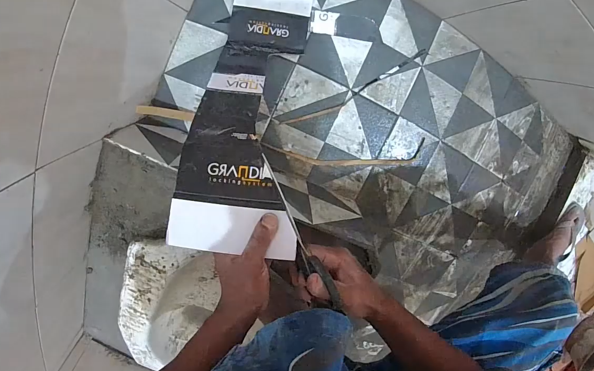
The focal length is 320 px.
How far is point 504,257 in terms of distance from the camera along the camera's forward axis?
838 mm

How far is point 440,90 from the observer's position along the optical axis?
65.7cm

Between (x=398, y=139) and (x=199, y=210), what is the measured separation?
490mm

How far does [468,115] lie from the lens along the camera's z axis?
681mm

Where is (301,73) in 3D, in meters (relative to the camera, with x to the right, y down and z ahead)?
(0.013, -0.228, 0.632)

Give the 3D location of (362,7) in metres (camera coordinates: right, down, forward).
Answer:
(0.146, -0.369, 0.590)

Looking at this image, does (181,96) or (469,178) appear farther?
(469,178)

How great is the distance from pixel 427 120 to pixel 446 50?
0.169 m

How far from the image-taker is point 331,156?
697mm

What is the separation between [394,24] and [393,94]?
6.10 inches

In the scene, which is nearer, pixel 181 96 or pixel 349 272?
pixel 349 272

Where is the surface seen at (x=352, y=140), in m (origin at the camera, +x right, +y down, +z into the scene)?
(0.120, -0.097, 0.689)

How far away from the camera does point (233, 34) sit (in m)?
0.579

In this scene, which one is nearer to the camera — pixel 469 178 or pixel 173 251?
pixel 173 251

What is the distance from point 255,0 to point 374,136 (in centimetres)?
38.1

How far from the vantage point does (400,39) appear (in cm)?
61.7

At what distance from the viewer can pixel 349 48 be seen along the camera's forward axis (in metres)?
0.620

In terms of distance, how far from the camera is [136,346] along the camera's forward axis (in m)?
0.593

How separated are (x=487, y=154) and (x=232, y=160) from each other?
0.656 m

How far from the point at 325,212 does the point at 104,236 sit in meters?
0.426

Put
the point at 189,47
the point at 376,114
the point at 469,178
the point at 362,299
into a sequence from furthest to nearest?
1. the point at 469,178
2. the point at 376,114
3. the point at 189,47
4. the point at 362,299

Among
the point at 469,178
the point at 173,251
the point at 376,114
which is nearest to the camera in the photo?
the point at 173,251

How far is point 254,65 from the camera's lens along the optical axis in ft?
2.006
